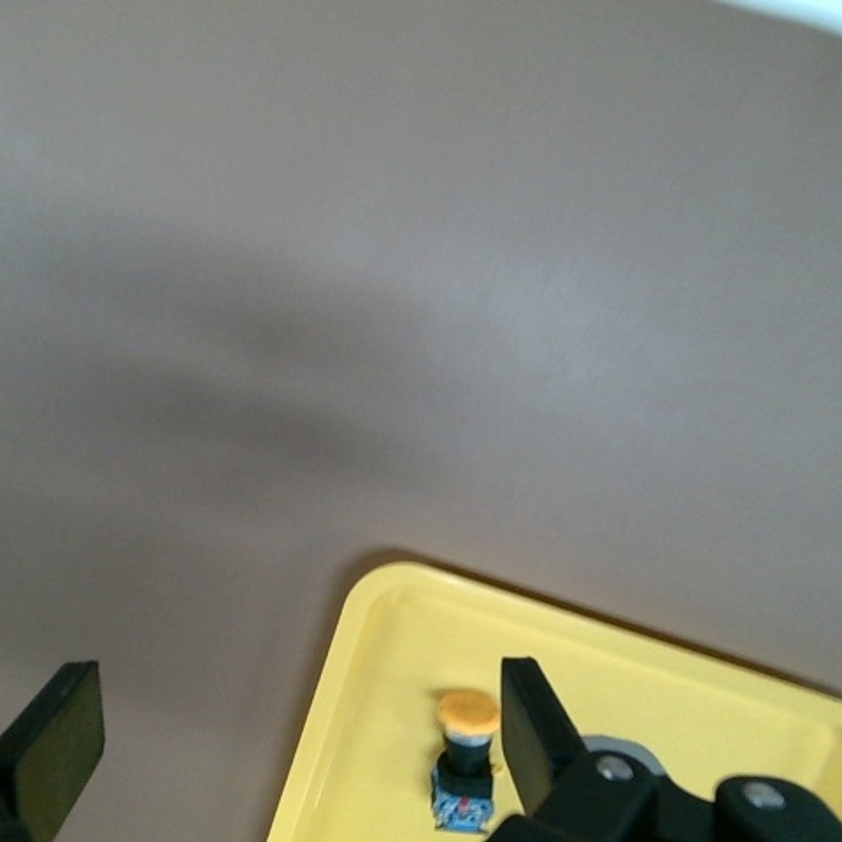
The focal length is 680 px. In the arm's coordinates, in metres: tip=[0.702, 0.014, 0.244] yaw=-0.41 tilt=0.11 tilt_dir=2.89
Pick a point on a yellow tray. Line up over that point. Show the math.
Yellow tray: at (421, 632)
Where the gripper would land: (367, 469)
Error right in the picture: about 0.033 m
Error up in the picture: about -0.103 m
Picture right, in the arm's axes = (cos(yaw), sin(yaw)) = (cos(-0.41), sin(-0.41)) = (0.917, -0.399)
Picture up, in the arm's axes = (-sin(yaw), cos(yaw)) = (0.399, 0.917)
Move = error right * picture right + error up * picture up = 0.033 * (0.917, -0.399) + (-0.103) * (0.399, 0.917) = (-0.011, -0.108) m
New position = tip + move = (0.702, 0.014) + (-0.011, -0.108) = (0.691, -0.094) m
Distance to move = sqrt((-0.011)^2 + (-0.108)^2) = 0.109 m
Lined up already (within 0.02 m)? 0.109 >= 0.02, so no
